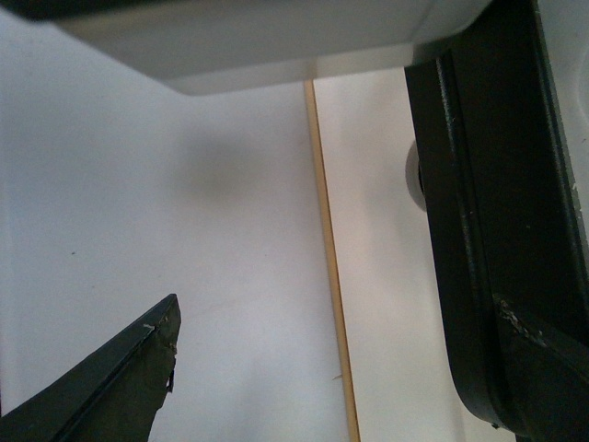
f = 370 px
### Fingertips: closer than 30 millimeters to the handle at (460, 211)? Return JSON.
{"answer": false}

